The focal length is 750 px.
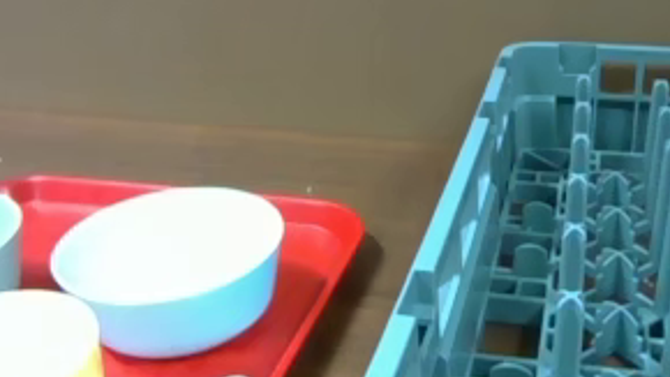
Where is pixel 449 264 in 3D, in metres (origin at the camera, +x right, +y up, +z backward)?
(0.051, -0.033, -0.325)

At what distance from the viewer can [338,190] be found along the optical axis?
1.908ft

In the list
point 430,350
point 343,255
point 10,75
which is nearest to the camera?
point 430,350

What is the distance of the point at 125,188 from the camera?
1.876 feet

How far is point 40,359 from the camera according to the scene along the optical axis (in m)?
0.287

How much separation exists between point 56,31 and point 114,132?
0.110m

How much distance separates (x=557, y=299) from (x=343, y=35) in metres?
0.325

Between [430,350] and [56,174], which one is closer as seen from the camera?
[430,350]

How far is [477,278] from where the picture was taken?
0.379 m

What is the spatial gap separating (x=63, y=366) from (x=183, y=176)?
1.149ft

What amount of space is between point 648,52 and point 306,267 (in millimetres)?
292

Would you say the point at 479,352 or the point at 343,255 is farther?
the point at 343,255

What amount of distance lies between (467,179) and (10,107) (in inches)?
22.87

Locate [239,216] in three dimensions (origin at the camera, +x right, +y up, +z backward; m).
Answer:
(-0.055, -0.016, -0.470)

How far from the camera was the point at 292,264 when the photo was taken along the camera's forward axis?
486 millimetres

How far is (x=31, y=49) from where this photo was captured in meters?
0.756

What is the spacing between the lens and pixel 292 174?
0.614 m

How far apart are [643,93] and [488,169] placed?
19.4cm

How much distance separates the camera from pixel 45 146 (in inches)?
27.65

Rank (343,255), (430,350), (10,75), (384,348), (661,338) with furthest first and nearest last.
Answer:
(10,75)
(343,255)
(661,338)
(430,350)
(384,348)

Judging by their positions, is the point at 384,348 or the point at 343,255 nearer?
the point at 384,348

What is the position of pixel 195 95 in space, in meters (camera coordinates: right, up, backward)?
(-0.122, 0.085, -0.715)

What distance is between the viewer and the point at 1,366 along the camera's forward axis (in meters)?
0.285
